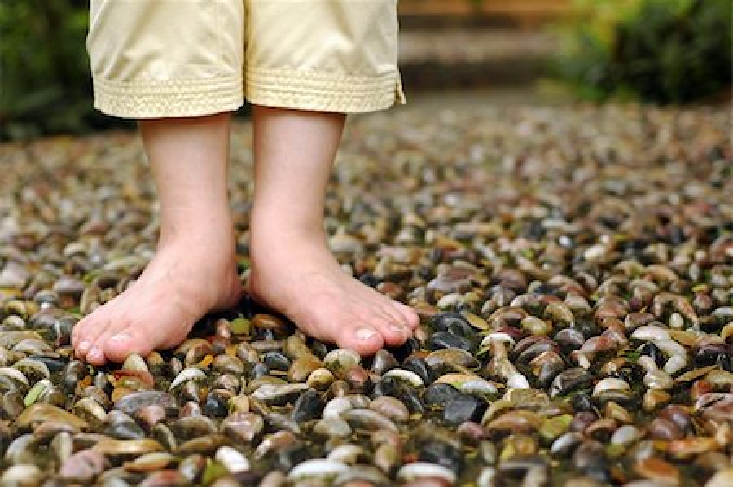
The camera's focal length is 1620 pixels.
- How far does the white pebble seen at (316, 469) extend at its longest?
- 3.6 centimeters.
- longest dimension the smooth stone seen at (48, 416)
- Around 4.4 centimeters, longest side.
- The dark stone seen at (147, 399), length end to end?
- My estimate is 4.1 centimeters.
